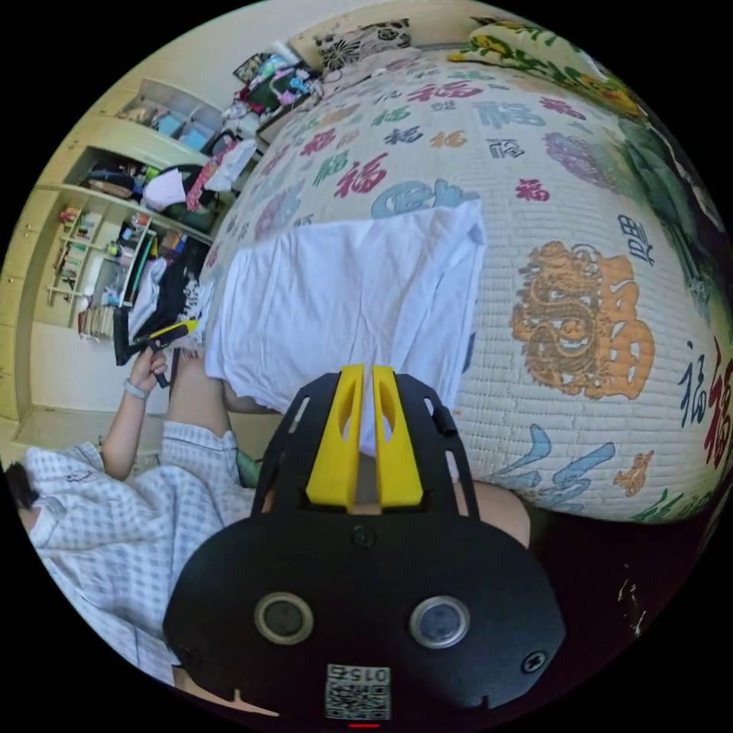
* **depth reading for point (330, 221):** 0.371 metres
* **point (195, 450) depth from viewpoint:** 0.408 metres
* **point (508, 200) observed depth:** 0.211 metres
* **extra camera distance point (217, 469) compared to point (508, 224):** 0.190 metres
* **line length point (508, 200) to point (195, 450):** 0.785 metres
